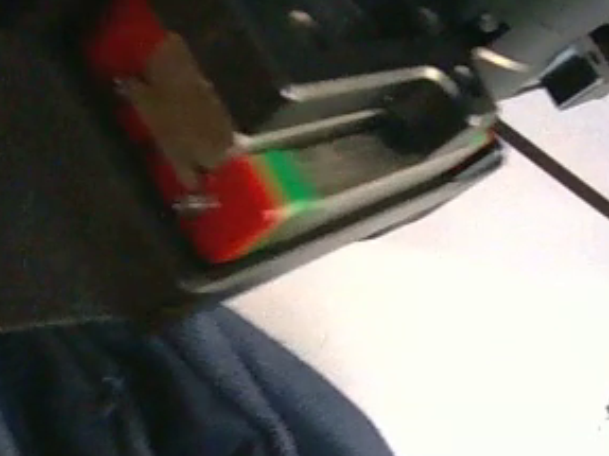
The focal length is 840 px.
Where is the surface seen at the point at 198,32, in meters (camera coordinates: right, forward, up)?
(-0.007, 0.061, 0.014)

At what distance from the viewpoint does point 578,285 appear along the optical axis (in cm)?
19.6

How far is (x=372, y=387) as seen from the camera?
181mm

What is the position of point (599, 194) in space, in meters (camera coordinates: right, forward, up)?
(0.070, 0.202, 0.008)

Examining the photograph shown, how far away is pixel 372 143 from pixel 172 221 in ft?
0.06

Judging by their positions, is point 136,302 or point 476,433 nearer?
point 136,302

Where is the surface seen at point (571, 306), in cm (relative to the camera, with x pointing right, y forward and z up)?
(6.2, 19.4, -1.8)

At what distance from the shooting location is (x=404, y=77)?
0.07 meters

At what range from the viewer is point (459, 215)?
19.4 centimetres

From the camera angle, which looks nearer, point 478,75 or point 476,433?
point 478,75

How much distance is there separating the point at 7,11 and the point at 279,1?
2.2 cm

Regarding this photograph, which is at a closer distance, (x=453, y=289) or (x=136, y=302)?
(x=136, y=302)

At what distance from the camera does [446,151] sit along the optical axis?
0.268ft

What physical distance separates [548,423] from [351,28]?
0.14m

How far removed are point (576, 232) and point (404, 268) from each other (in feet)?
0.14

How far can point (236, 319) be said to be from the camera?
0.532ft

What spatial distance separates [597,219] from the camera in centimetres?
20.0

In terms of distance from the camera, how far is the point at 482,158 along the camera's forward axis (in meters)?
0.10

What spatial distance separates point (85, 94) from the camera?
69mm

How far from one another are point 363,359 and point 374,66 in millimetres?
123
